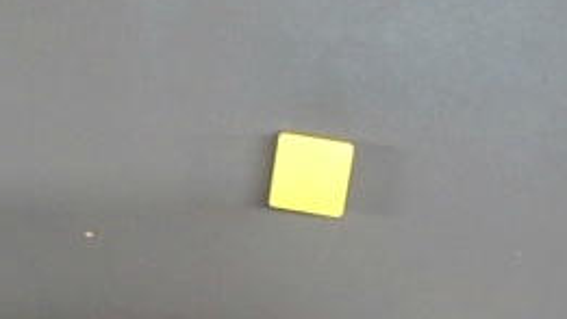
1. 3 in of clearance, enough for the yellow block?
Yep
